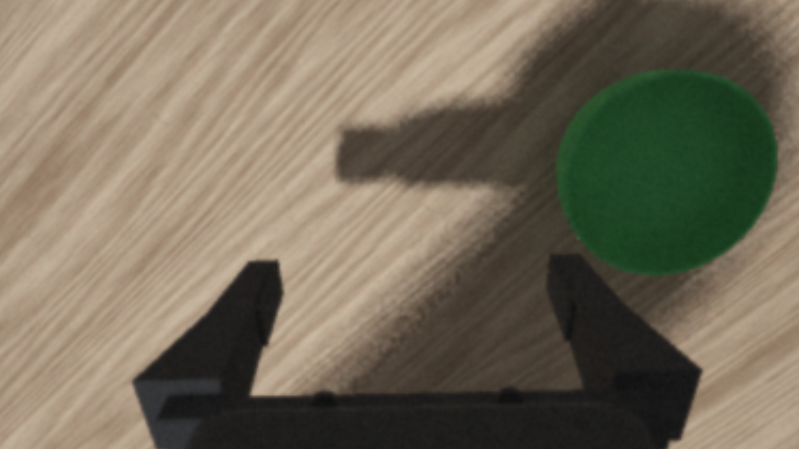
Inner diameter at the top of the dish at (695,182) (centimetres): 6.9
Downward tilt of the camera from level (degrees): 68
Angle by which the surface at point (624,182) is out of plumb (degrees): 90
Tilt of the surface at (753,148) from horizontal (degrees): 82
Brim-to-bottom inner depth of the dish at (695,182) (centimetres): 1.6
